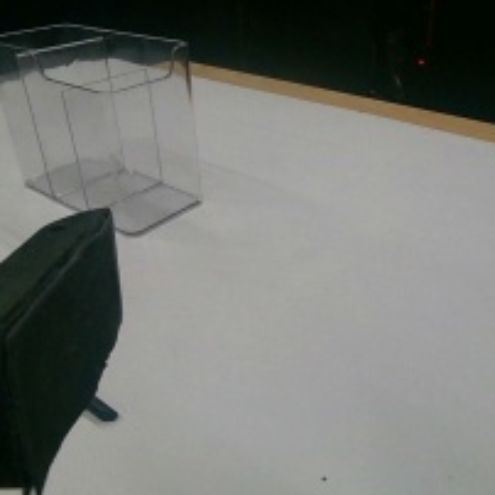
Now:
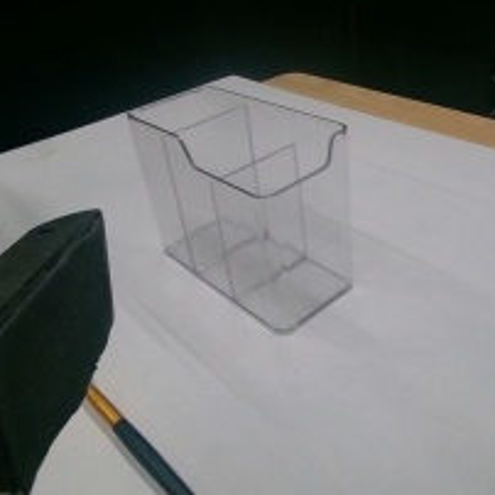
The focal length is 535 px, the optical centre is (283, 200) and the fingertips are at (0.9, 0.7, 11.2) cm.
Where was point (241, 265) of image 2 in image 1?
[98, 192]
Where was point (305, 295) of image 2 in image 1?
[155, 208]
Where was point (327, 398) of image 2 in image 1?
[168, 279]
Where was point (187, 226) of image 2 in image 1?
[48, 164]
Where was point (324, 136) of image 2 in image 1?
[171, 53]
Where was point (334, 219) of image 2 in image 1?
[185, 155]
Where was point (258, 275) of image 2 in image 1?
[113, 197]
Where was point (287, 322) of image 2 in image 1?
[137, 227]
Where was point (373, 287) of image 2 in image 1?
[222, 205]
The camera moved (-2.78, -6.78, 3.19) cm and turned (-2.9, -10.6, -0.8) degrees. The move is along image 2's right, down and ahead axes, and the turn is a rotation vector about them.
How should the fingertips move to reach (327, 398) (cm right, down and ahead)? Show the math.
Same point in image 1: (168, 279)
Lens distortion: small
Without the rotation = (168, 279) rotated by (2.9, 10.6, 0.8) degrees = (268, 249)
Disparity in y = 249 - 398 = -149 px
Pixels from centre = 249 - 200 = 49 px
Depth = (focal length * move down - pixels from centre * move ahead) / disparity = (535 * (-6.78) - 49 * 3.19) / (-149) = (-3627.3 - 156.31) / (-149) = -3783.61 / (-149) = 25.4 cm
Right of the camera = (x - centre x) * depth / focal length = (327 - 283) * 25.4 / 535 = 2.1 cm
Down from the camera = (y - centre y) * depth / focal length = (398 - 200) * 25.4 / 535 = 9.4 cm
From the fingertips = (right, down, depth) - fingertips = (2.1, 9.4, 25.4) - (0.9, 0.7, 11.2) = (1.2, 8.7, 14.2) cm
Between the fingers? no
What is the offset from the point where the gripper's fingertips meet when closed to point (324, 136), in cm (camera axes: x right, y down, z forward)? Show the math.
Same point in image 1: (171, 53)
Lens distortion: small
Without the rotation = (171, 53) rotated by (2.9, 10.6, 0.8) degrees = (273, 26)
Disparity in y = 26 - 136 = -110 px
Pixels from centre = 26 - 200 = -174 px
Depth = (focal length * move down - pixels from centre * move ahead) / disparity = (535 * (-6.78) - (-174) * 3.19) / (-110) = (-3627.3 - (-555.06)) / (-110) = -3072.24 / (-110) = 27.9 cm
Right of the camera = (x - centre x) * depth / focal length = (324 - 283) * 27.9 / 535 = 2.1 cm
Down from the camera = (y - centre y) * depth / focal length = (136 - 200) * 27.9 / 535 = -3.3 cm
From the fingertips = (right, down, depth) - fingertips = (2.1, -3.3, 27.9) - (0.9, 0.7, 11.2) = (1.2, -4.0, 16.7) cm
Between the fingers? no
